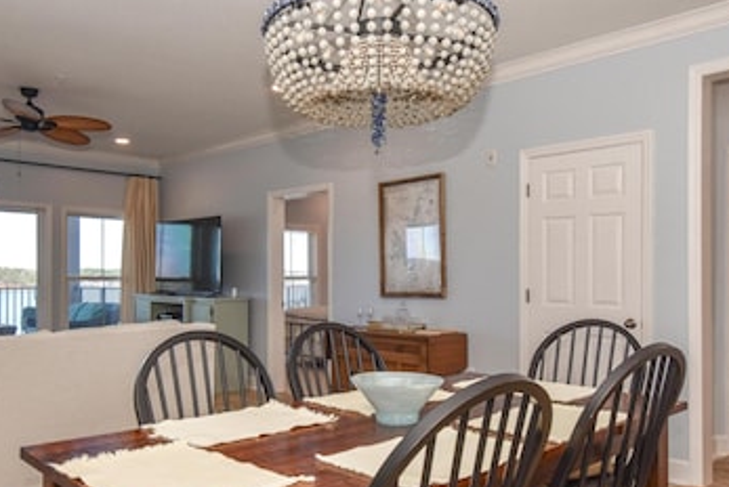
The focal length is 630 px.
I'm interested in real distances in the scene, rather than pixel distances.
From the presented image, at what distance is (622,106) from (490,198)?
968mm

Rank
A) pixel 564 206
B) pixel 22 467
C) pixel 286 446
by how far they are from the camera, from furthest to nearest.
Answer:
1. pixel 564 206
2. pixel 22 467
3. pixel 286 446

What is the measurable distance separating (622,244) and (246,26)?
97.6 inches

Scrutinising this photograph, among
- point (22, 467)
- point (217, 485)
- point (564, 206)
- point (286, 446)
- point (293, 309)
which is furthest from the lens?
point (293, 309)

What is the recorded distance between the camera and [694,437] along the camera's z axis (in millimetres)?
3406

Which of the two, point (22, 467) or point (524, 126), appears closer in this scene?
point (22, 467)

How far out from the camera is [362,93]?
6.52 ft

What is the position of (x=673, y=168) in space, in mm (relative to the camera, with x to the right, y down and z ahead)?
(1658, -390, 3555)

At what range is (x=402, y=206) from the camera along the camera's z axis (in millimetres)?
4890

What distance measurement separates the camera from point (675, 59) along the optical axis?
362 cm

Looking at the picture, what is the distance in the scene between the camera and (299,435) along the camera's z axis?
1688 mm

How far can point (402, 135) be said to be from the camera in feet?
16.1

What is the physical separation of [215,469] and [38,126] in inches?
153

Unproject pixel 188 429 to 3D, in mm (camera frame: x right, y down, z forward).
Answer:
(-498, 523, 1692)

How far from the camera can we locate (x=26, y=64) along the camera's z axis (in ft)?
13.6

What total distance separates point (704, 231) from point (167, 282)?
17.1ft

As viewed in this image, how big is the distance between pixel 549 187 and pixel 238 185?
3461 mm

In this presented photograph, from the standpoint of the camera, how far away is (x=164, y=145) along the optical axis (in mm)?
6691

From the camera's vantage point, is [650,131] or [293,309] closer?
[650,131]

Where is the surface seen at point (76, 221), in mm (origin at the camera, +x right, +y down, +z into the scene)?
(-3281, -243, 6948)

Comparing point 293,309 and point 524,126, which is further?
point 293,309

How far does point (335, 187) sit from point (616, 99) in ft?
7.89

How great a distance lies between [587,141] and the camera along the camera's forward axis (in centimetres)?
388
